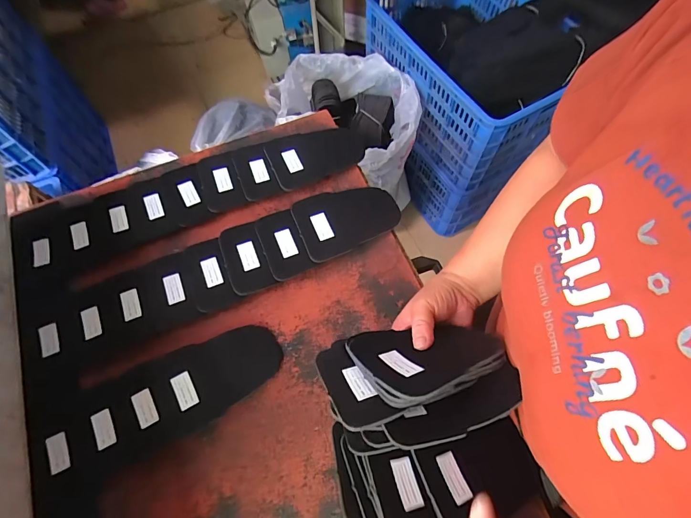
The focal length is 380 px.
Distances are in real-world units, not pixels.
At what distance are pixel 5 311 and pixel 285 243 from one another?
307 millimetres

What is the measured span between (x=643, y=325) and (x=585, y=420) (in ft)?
0.214

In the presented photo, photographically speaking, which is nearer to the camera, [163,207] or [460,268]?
[460,268]

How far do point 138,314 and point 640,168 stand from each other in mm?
517

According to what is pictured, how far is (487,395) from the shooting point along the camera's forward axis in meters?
0.329

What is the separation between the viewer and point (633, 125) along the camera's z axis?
0.790ft

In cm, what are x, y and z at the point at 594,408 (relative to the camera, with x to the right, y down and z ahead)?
(14.5, 8.6, 22.2)

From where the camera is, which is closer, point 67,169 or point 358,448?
point 358,448

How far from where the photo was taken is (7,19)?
109.3cm

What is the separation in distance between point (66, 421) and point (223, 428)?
179 mm

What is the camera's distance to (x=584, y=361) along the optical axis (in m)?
0.235

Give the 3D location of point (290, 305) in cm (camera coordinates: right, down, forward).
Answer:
(-7.0, 6.0, 49.2)

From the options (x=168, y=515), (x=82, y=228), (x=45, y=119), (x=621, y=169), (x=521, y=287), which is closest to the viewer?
(x=621, y=169)

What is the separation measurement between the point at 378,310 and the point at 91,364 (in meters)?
0.354

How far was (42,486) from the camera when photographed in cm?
41.4

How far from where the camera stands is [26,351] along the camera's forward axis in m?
0.463

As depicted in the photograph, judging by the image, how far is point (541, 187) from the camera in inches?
16.00

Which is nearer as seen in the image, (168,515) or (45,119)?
(168,515)

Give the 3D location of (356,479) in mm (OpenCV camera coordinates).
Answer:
(10, 209, 362)

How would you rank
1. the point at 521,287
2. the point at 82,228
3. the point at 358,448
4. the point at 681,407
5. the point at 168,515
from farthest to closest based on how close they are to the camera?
1. the point at 82,228
2. the point at 168,515
3. the point at 358,448
4. the point at 521,287
5. the point at 681,407

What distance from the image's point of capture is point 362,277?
19.91 inches

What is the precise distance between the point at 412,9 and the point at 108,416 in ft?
3.974

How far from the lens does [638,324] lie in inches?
8.35
